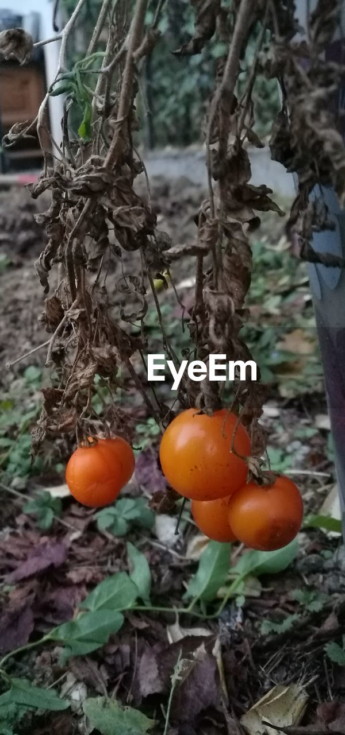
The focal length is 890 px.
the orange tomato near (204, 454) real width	5cm
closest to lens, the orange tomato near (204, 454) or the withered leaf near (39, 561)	The orange tomato
